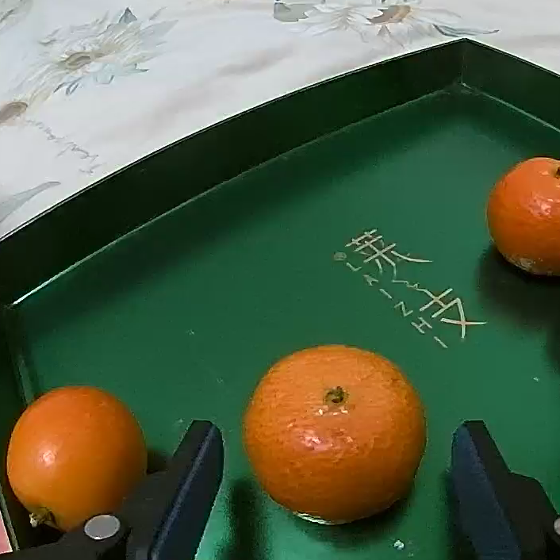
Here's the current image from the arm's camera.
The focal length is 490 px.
Does the orange seen at [332, 420] measure wider than 2cm across? (yes/no)
yes

Between the orange seen at [332, 420] and the green tray seen at [280, 231], which is further from where the shot was taken?
I'd go with the green tray.

